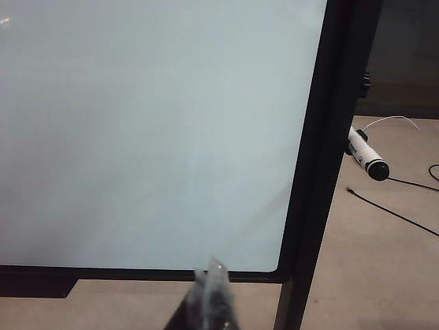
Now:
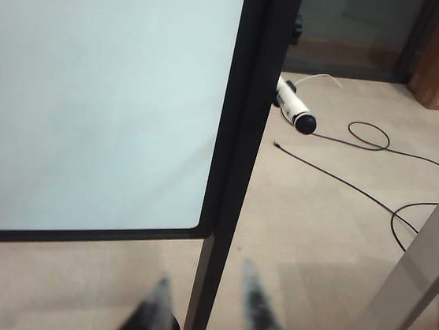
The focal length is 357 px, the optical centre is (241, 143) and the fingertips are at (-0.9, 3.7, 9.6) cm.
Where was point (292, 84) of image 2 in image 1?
[363, 132]
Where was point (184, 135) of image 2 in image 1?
[262, 183]
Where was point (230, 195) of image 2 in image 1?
[307, 239]
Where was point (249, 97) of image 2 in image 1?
[322, 147]
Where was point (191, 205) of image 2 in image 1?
[269, 250]
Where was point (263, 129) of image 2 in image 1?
[337, 175]
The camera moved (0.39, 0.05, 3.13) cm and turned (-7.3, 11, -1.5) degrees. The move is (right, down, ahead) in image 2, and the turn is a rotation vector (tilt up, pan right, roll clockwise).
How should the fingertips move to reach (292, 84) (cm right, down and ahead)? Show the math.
Same point in image 1: (363, 132)
Lens distortion: small
With the camera's turn undone = (363, 132) rotated by (7.3, -11, 1.5) degrees = (292, 90)
Disparity in y = 90 - 84 = 6 px, too small to triangulate
Estimated depth: about 29.9 cm
Right of the camera = (x - centre x) * depth / focal length = (292 - 241) * 29.9 / 357 = 4.3 cm
Down from the camera = (y - centre y) * depth / focal length = (84 - 143) * 29.9 / 357 = -4.9 cm
From the fingertips = (right, down, depth) - fingertips = (4.3, -4.9, 29.9) - (-0.9, 3.7, 9.6) = (5.2, -8.6, 20.3) cm
Between the fingers? no
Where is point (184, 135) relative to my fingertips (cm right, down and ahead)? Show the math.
Same point in image 1: (262, 183)
Lens distortion: small
With the camera's turn undone = (262, 183) rotated by (7.3, -11, 1.5) degrees = (193, 137)
Disparity in x = 193 - 184 = 9 px, too small to triangulate
Estimated depth: about 30.1 cm
Right of the camera = (x - centre x) * depth / focal length = (184 - 241) * 30.1 / 357 = -4.8 cm
Down from the camera = (y - centre y) * depth / focal length = (135 - 143) * 30.1 / 357 = -0.7 cm
From the fingertips = (right, down, depth) - fingertips = (-4.8, -0.7, 30.1) - (-0.9, 3.7, 9.6) = (-3.9, -4.4, 20.5) cm
Between the fingers? no
